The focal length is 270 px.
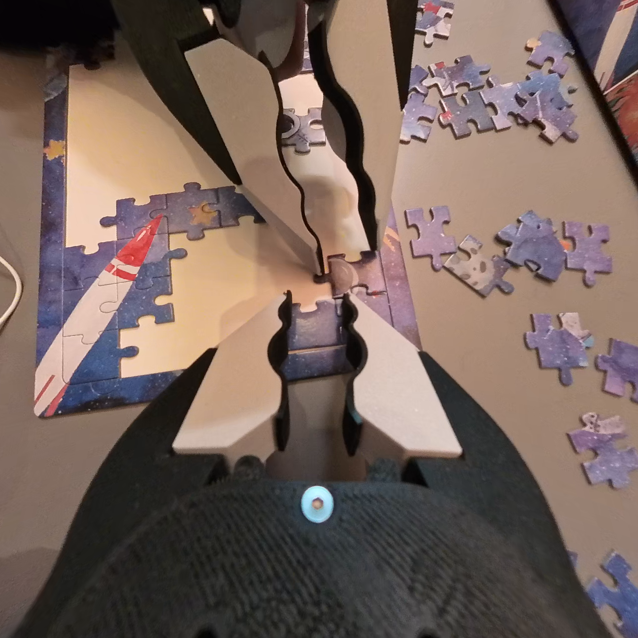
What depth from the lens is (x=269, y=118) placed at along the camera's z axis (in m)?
0.101

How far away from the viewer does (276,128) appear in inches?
4.11

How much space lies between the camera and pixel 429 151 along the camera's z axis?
0.178m

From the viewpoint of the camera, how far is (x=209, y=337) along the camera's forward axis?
0.506 ft

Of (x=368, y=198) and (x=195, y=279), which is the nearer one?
(x=368, y=198)

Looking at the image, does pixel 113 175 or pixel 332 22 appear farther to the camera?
pixel 113 175

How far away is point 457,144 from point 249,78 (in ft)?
0.492

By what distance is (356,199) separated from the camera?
0.172m

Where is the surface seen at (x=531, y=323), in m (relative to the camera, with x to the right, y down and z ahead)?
(0.126, 0.003, 0.159)

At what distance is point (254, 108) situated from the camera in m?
0.098

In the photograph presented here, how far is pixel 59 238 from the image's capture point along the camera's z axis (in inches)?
6.40

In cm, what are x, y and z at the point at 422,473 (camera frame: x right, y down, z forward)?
(2.3, 3.4, 5.9)

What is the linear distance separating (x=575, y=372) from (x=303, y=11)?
0.743ft

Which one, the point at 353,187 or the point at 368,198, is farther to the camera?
the point at 353,187

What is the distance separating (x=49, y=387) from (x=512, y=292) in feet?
0.889

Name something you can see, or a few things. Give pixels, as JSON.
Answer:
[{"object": "white cable", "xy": [18, 289]}]

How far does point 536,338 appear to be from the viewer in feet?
0.513

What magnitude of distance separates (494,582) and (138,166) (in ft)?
0.780
